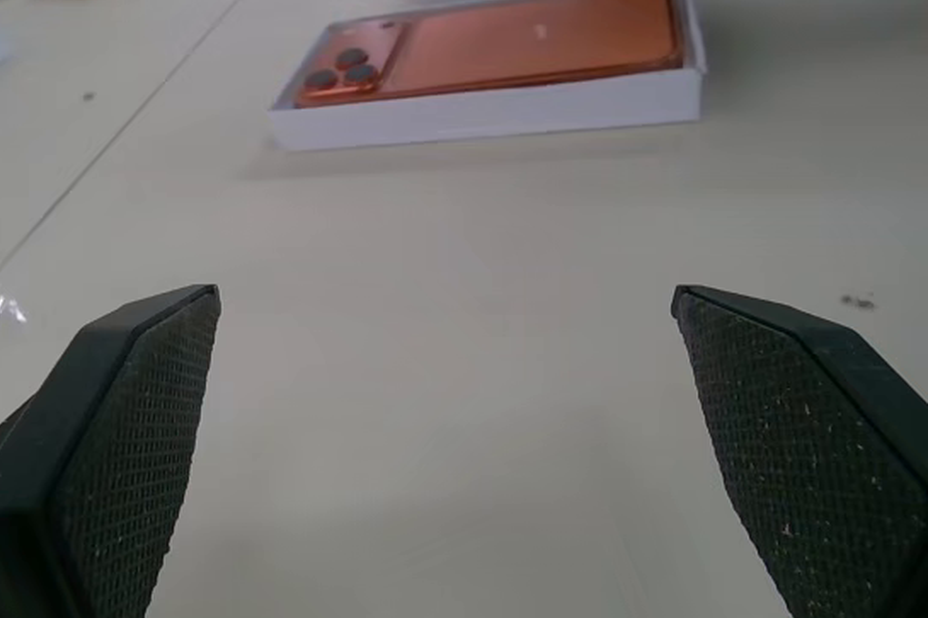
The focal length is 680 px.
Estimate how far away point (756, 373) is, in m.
0.081
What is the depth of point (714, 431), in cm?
9.1
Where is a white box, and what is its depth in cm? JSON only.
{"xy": [664, 96], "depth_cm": 24.0}
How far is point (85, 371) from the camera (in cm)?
6.9
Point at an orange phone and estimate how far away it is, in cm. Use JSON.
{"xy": [618, 31], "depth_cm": 26.5}
